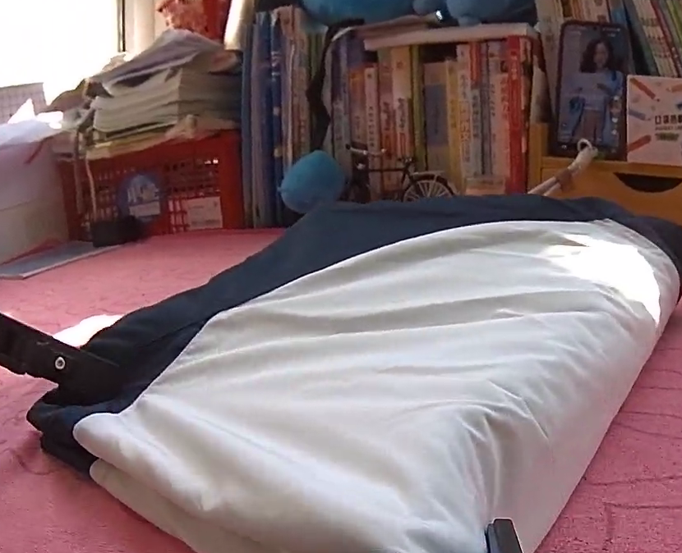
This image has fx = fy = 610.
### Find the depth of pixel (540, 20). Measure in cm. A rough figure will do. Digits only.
65

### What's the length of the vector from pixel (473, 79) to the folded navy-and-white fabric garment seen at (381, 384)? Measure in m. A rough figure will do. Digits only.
0.58

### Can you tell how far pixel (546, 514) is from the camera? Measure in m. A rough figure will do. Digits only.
0.16

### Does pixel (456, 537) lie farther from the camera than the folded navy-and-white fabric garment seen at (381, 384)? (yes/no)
No.

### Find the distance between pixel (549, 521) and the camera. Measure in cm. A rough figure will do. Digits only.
16

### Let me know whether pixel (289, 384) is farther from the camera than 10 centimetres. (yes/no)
Yes.

